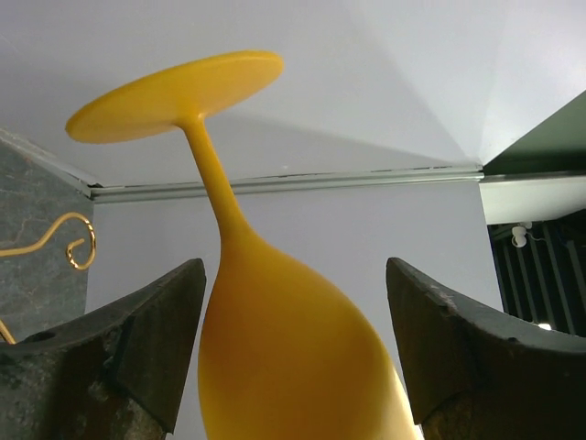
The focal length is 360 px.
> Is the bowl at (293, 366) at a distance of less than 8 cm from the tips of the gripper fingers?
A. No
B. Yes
B
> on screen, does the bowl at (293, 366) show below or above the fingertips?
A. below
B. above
A
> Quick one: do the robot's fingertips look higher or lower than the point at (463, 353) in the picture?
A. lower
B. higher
B
